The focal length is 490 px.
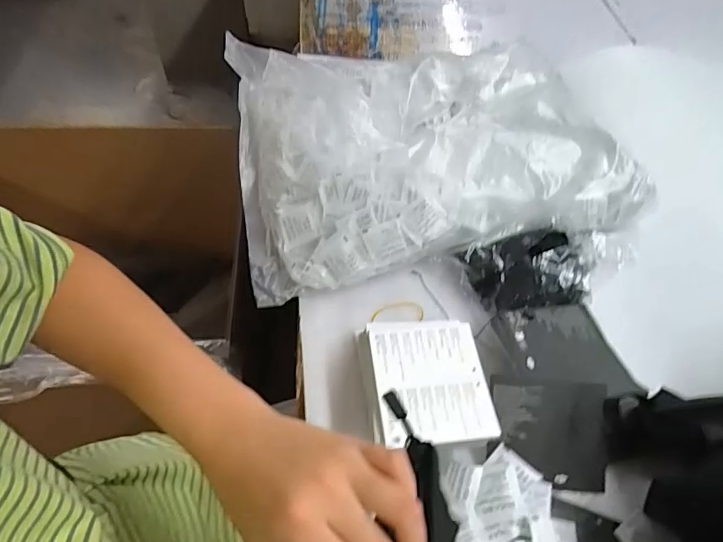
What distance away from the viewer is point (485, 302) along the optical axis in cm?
49.9

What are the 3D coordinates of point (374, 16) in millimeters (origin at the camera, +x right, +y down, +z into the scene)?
(24, -464, 891)

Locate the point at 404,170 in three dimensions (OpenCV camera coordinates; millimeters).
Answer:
(45, -105, 505)

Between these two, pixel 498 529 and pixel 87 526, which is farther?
pixel 498 529

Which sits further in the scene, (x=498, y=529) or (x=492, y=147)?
(x=492, y=147)

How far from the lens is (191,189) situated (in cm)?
102.8

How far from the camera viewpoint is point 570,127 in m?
0.62

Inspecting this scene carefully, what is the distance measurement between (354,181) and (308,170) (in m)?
0.05

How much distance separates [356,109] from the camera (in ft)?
1.81

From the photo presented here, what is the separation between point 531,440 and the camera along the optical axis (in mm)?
405

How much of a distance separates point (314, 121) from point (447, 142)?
0.15m

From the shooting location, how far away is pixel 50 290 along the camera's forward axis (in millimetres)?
316

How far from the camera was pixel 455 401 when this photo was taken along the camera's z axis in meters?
0.39

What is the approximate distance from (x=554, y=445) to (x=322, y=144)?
36.6 centimetres

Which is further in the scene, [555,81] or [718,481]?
[555,81]

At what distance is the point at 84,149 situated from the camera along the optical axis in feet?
3.11

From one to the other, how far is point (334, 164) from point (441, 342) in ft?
0.71

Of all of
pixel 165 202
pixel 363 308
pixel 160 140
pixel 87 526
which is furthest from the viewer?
pixel 165 202

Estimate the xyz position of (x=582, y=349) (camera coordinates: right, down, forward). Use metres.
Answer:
(0.201, 0.071, 0.440)

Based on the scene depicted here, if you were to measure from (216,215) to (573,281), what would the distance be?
0.81 m

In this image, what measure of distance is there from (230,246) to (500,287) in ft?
2.51

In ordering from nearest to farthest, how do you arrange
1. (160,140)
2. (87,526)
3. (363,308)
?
(87,526), (363,308), (160,140)

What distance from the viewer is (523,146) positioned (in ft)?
1.82
